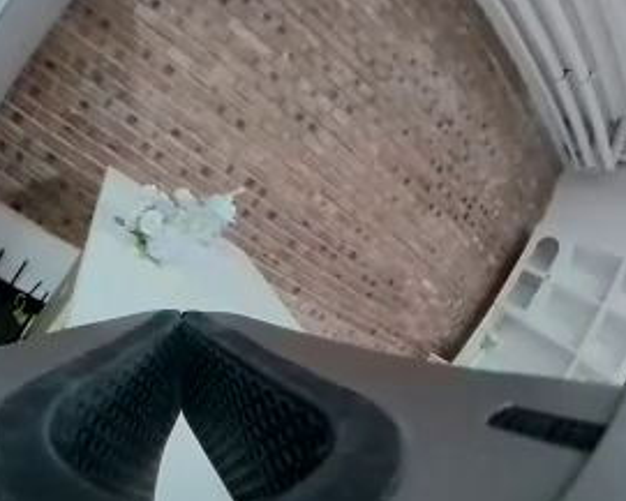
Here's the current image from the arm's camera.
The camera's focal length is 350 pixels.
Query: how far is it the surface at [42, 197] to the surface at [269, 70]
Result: 103.0cm
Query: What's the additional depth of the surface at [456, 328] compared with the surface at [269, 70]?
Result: 155.1cm
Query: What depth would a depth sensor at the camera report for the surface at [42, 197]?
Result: 102.0cm
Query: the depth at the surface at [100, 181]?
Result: 111.1cm
